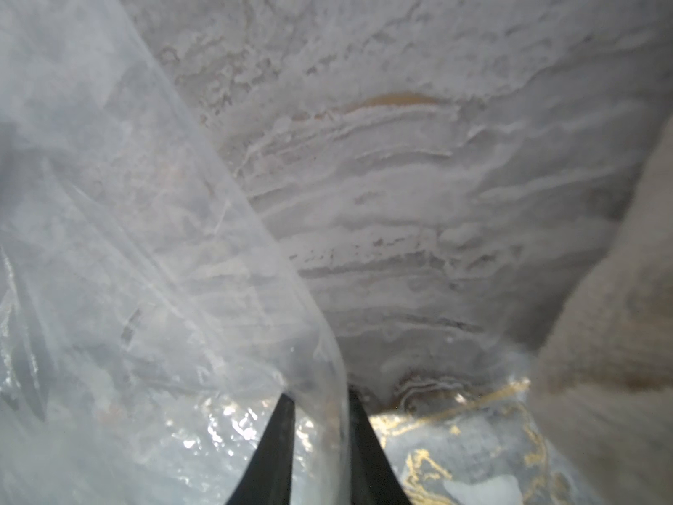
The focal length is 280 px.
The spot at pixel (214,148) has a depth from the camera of 8.1 cm.
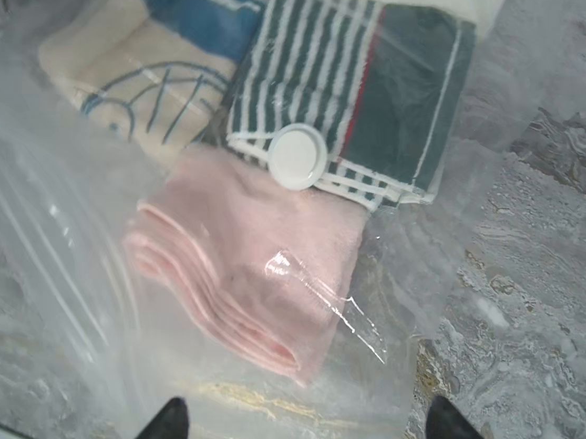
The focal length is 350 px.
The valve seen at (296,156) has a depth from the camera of 33.0 cm.
